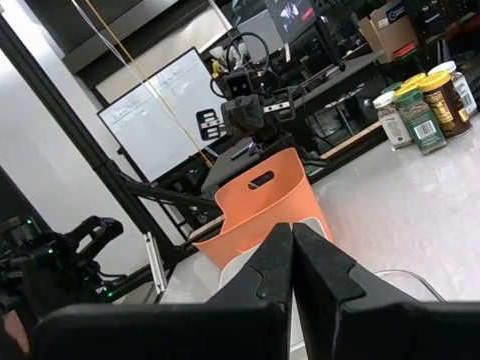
the green-lidded spice jar at (x=420, y=119) measured length = 12.6 cm
the white-lidded jar at (x=449, y=66) camera depth = 57.3 cm
